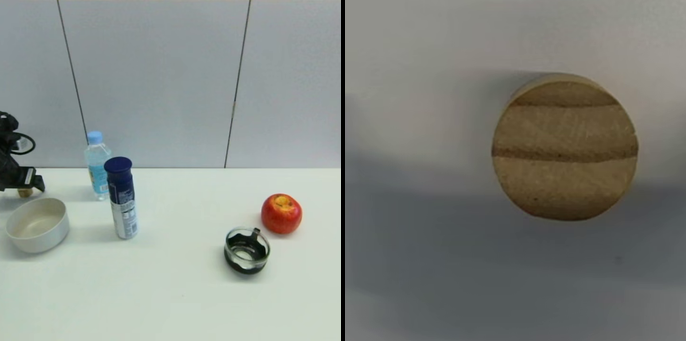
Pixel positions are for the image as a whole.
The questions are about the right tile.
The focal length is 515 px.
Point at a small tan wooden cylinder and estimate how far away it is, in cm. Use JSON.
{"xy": [564, 147], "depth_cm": 11.1}
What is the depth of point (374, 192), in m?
0.144
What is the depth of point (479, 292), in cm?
14.8
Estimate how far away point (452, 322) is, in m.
0.152
